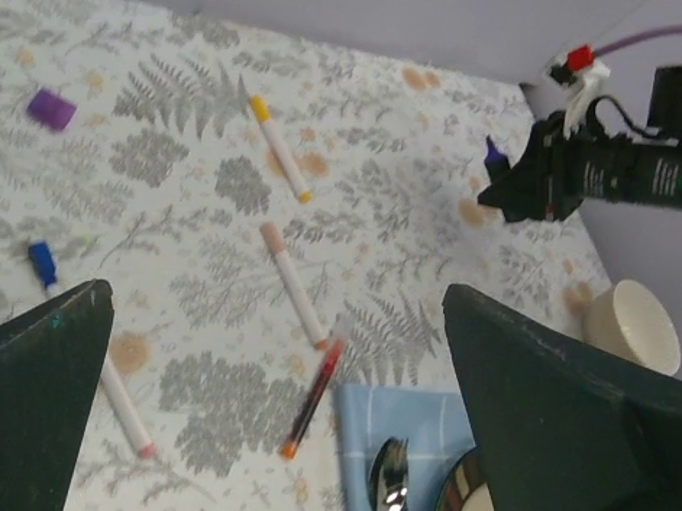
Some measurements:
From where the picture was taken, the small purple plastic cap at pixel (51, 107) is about 425 millimetres away.
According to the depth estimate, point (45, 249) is 379 millimetres from the camera.
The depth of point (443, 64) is 822 millimetres.
